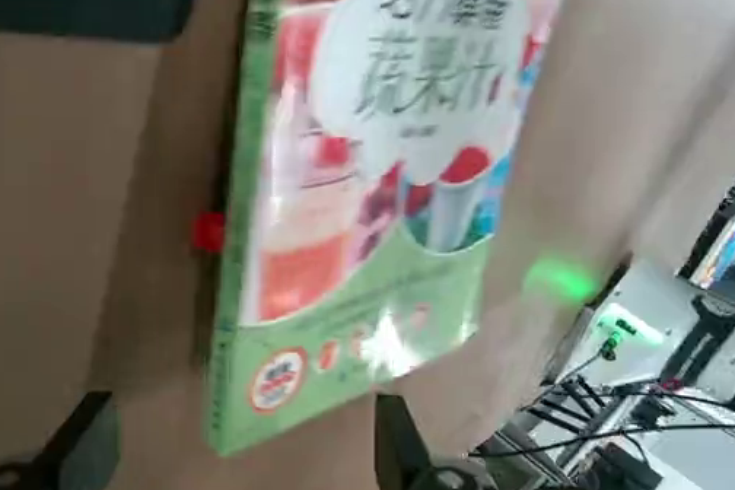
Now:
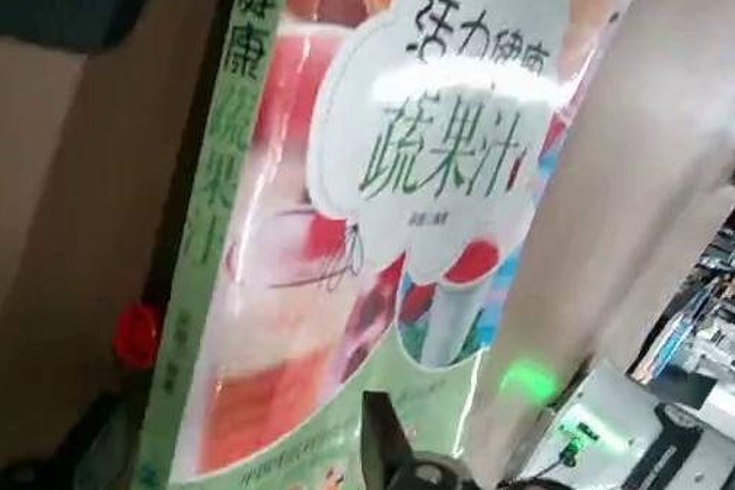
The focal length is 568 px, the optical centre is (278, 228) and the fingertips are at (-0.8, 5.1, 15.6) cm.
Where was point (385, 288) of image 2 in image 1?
[388, 187]
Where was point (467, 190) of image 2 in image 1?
[450, 106]
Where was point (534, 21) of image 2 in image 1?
out of view
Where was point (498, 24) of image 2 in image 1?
out of view
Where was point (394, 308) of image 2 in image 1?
[397, 204]
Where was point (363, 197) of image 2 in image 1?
[359, 120]
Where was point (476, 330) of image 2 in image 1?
[477, 222]
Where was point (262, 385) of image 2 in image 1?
[299, 259]
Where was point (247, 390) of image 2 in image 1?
[287, 262]
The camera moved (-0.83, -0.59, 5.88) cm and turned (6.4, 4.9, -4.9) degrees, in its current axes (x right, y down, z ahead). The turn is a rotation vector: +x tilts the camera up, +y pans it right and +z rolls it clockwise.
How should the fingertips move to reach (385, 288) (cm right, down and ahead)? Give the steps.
In image 1: (388, 187)
Lens distortion: small
Corrected for the turn = (388, 187) rotated by (-6.4, -4.9, 4.9) degrees = (339, 258)
Shift in x = 339 − 385 = -46 px
Pixels from centre = 339 − 278 = 61 px
Depth = (focal length × move right − pixels from centre × move ahead) / shift = (568 × (-0.83) − 61 × 5.88) / (-46) = (-471.44 − 358.68) / (-46) = -830.12 / (-46) = 18.0 cm
Right of the camera = (x − centre x) × depth / focal length = (385 − 278) × 18.0 / 568 = 3.4 cm
Down from the camera = (y − centre y) × depth / focal length = (288 − 228) × 18.0 / 568 = 1.9 cm
Offset = (right, down, depth) − fingertips = (3.4, 1.9, 18.0) − (-0.8, 5.1, 15.6) = (4.2, -3.2, 2.4) cm
Between the fingers? no
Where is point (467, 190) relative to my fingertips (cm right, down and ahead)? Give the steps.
In image 1: (450, 106)
Lens distortion: small
Corrected for the turn = (450, 106) rotated by (-6.4, -4.9, 4.9) degrees = (403, 185)
Shift in x = 403 − 467 = -64 px
Pixels from centre = 403 − 278 = 125 px
Depth = (focal length × move right − pixels from centre × move ahead) / shift = (568 × (-0.83) − 125 × 5.88) / (-64) = (-471.44 − 735) / (-64) = -1206.44 / (-64) = 18.9 cm
Right of the camera = (x − centre x) × depth / focal length = (467 − 278) × 18.9 / 568 = 6.3 cm
Down from the camera = (y − centre y) × depth / focal length = (190 − 228) × 18.9 / 568 = -1.3 cm
Offset = (right, down, depth) − fingertips = (6.3, -1.3, 18.9) − (-0.8, 5.1, 15.6) = (7.1, -6.4, 3.3) cm
Between the fingers? no
